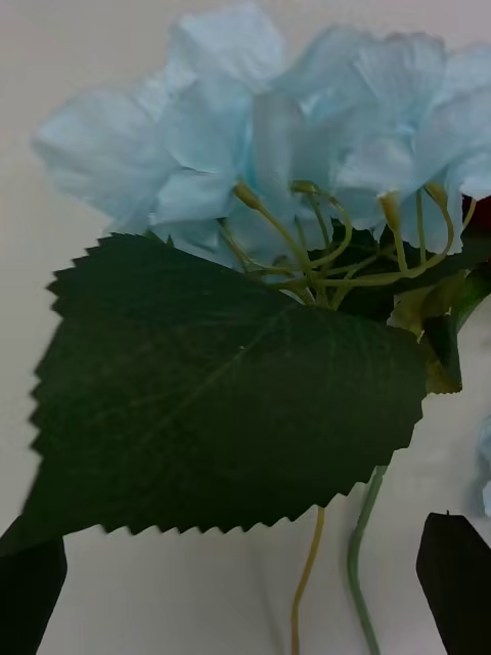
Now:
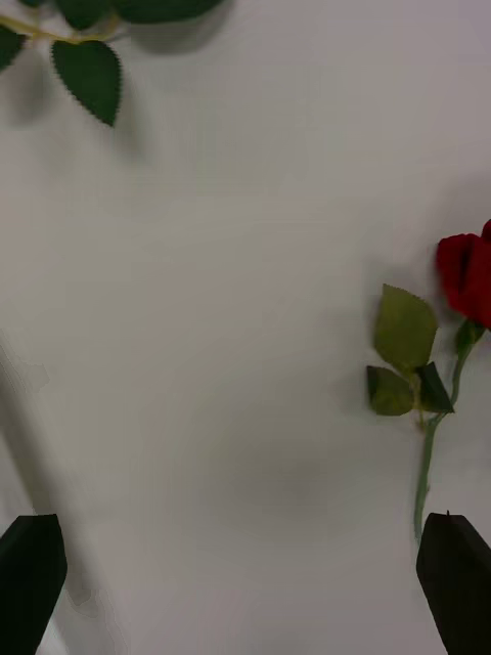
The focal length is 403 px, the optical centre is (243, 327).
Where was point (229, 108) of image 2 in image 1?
out of view
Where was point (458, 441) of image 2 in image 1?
[420, 441]
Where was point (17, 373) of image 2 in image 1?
out of view
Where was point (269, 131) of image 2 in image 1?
out of view
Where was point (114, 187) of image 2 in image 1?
out of view
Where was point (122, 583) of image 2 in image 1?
out of view
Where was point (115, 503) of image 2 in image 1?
out of view
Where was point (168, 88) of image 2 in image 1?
out of view
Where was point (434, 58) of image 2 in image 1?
out of view
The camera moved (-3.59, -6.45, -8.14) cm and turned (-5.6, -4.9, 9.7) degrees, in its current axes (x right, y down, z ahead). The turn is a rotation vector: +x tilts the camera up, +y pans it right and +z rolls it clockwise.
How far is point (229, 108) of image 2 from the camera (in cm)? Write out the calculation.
Match in image 1: out of view, so can't triangulate
Depth by eye ≈ 23.5 cm
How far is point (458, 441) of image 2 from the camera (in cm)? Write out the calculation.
Match in image 1: (420, 441)
Lens distortion: small
Corrected for the turn = (420, 441) rotated by (5.6, 4.9, -9.7) degrees = (473, 369)
Parallax in y = 369 − 441 = -72 px
Pixels from centre = 369 − 327 = 42 px
Depth = (focal length × move down − pixels from centre × move ahead) / parallax = (403 × (-6.45) − 42 × (-8.14)) / (-72) = (-2599.35 − (-341.88)) / (-72) = -2257.47 / (-72) = 31.4 cm
